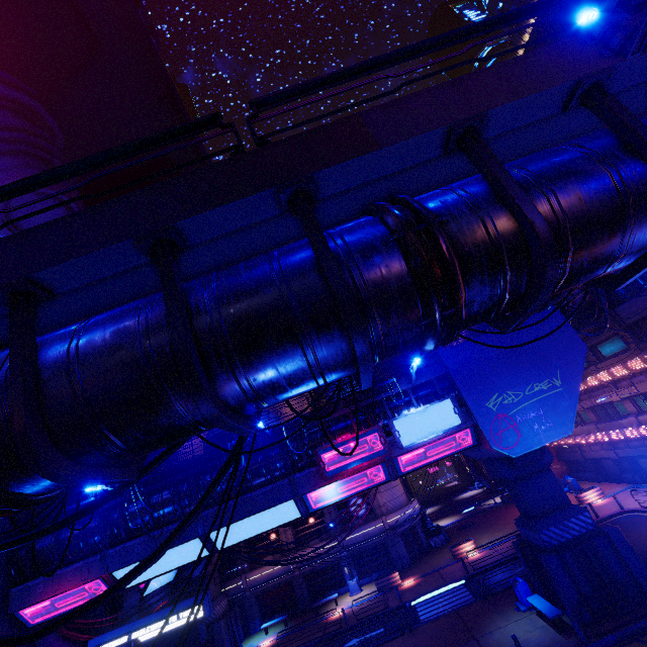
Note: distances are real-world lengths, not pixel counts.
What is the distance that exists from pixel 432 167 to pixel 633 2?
13421 mm

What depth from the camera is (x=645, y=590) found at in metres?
14.2

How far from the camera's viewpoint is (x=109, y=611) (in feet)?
60.6

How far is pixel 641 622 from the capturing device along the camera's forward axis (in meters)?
13.6

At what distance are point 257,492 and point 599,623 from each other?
16563 millimetres

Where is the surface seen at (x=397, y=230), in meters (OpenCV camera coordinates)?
(0.75, -0.93, 3.26)

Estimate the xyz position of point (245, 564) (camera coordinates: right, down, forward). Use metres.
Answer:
(-7.89, 24.27, 32.56)

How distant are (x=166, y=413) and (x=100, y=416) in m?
0.58

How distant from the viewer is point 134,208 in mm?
3422

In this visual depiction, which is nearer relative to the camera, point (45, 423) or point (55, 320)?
point (45, 423)

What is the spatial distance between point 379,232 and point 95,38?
6037 cm

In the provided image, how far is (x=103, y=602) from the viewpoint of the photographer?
3941mm

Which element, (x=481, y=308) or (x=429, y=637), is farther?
(x=429, y=637)

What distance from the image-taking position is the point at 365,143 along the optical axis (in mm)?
3438

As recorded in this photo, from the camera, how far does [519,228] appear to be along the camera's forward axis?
3246mm

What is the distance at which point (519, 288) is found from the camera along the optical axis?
3451mm

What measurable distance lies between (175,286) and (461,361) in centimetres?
1745

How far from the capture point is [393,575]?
2817 cm

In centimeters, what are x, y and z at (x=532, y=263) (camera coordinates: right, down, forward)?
(214, -62, 332)

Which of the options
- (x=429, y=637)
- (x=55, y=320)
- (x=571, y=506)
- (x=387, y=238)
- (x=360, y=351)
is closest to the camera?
(x=360, y=351)

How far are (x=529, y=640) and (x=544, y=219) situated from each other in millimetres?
21317

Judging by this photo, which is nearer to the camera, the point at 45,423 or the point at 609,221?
the point at 45,423

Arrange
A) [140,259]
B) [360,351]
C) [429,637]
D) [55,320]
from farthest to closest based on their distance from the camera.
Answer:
[429,637]
[55,320]
[140,259]
[360,351]
